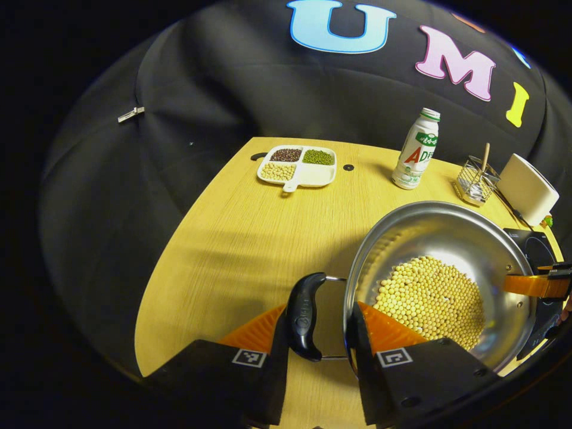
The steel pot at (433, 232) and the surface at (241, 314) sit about 27.1 cm from each other.
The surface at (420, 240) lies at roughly 20.2 cm from the camera.
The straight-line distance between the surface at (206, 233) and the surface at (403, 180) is 39.8 cm.
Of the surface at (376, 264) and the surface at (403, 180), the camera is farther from the surface at (403, 180).
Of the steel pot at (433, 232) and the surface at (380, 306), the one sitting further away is the steel pot at (433, 232).
